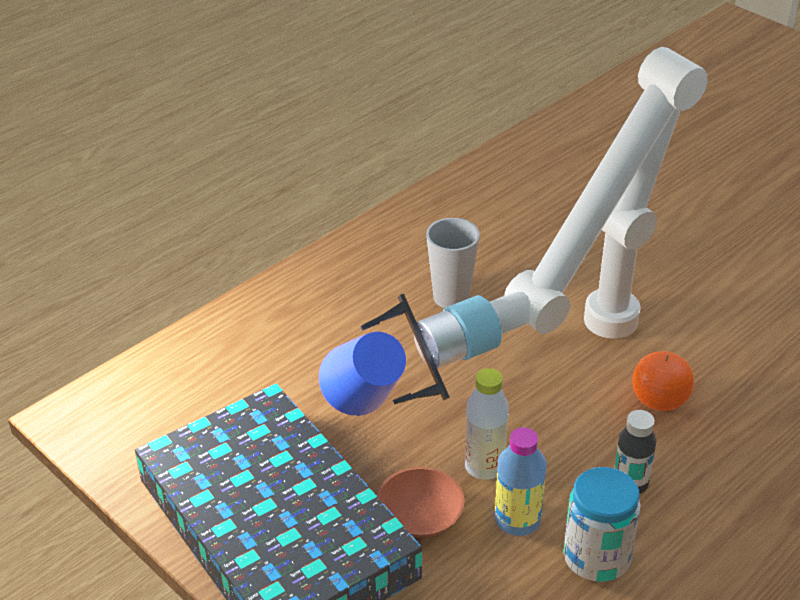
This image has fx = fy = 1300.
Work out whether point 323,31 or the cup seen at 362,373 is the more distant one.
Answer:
point 323,31
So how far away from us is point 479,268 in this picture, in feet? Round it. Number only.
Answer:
6
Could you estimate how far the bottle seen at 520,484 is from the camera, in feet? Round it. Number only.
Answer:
5
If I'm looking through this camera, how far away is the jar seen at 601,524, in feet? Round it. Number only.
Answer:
4
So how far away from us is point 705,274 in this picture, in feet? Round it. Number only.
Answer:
6
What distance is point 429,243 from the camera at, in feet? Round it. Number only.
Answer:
6
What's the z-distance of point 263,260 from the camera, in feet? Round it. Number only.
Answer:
10
